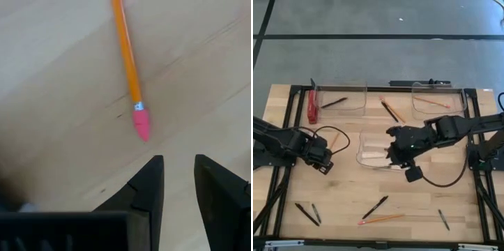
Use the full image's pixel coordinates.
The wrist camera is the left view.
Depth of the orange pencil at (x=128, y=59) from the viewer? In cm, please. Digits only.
15.4

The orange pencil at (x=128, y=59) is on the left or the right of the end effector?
left

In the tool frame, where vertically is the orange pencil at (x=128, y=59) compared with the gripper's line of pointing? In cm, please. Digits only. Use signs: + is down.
-4.7

